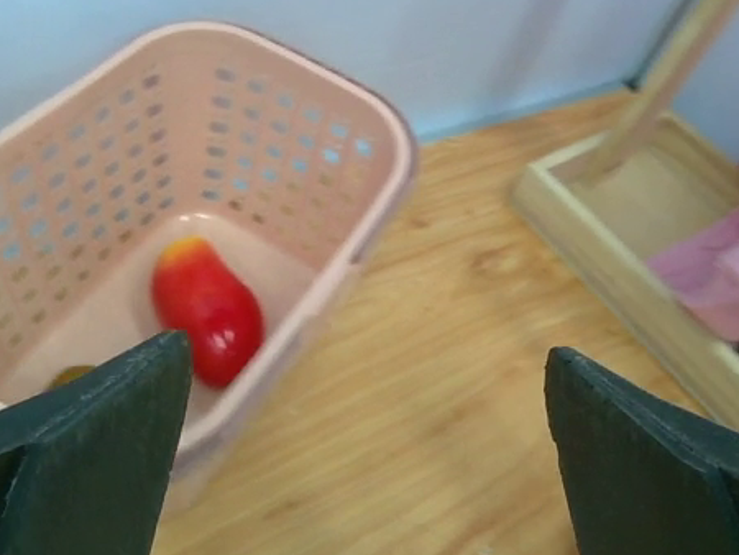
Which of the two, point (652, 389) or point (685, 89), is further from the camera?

point (685, 89)

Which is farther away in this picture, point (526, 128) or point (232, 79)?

point (526, 128)

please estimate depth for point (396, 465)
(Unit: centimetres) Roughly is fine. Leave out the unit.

46

